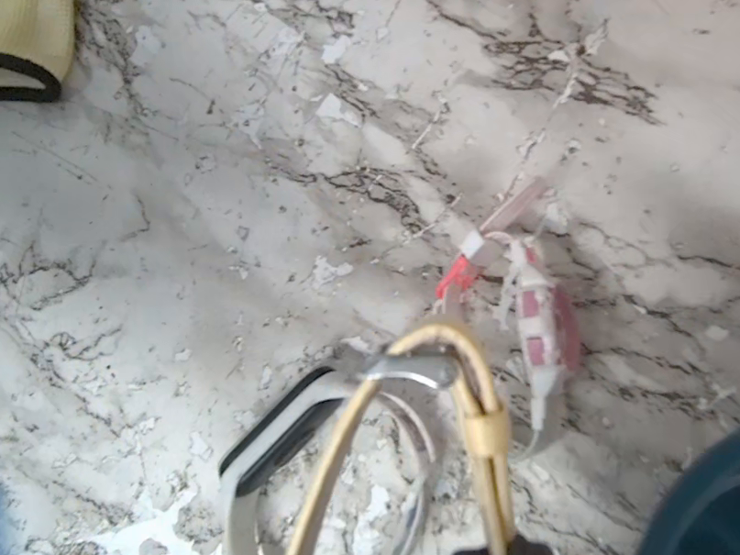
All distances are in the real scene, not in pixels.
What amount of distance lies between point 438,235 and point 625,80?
86mm

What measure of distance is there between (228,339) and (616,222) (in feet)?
0.464

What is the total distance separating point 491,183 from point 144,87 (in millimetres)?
147

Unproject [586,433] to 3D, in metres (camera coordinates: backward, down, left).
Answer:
(-0.190, 0.046, -0.069)

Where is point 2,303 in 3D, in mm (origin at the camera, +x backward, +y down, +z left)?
(-262, 8, 135)

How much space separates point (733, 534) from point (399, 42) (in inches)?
7.59

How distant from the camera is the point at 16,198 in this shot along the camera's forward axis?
27.0cm

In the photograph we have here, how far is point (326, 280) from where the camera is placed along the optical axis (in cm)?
22.6

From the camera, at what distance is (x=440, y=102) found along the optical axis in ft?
0.744

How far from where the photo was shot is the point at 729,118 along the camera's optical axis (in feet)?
0.637

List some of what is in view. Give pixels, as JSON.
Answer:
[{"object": "white band", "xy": [257, 454]}]

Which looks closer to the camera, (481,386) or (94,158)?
(481,386)

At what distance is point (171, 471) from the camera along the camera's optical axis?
0.229 m

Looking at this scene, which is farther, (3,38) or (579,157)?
(3,38)

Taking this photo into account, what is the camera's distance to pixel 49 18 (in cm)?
26.7

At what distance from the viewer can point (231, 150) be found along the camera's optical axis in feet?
0.812

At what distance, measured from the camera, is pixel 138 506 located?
9.07 inches
